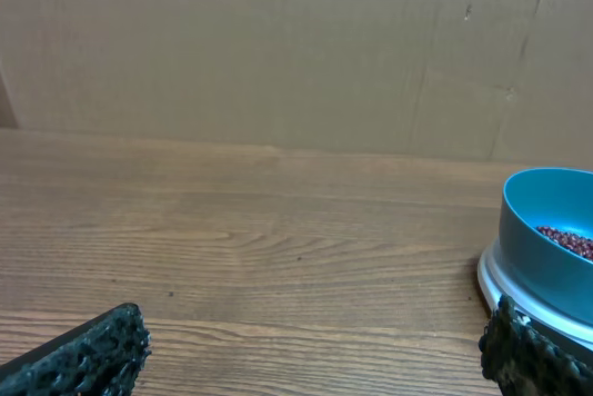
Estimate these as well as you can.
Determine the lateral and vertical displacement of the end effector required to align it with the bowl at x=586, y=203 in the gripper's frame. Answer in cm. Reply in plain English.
In the end effector's frame, pointing the fingers straight at the bowl at x=586, y=203 calls for a shift of 26.4 centimetres right and 9.1 centimetres down.
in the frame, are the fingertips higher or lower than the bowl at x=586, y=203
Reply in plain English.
In the frame, the fingertips appear lower than the bowl at x=586, y=203.
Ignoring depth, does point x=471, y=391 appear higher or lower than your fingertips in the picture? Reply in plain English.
In the picture, point x=471, y=391 appears lower than the fingertips.
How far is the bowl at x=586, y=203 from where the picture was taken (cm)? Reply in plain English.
From the lens, the bowl at x=586, y=203 is about 35.8 centimetres away.
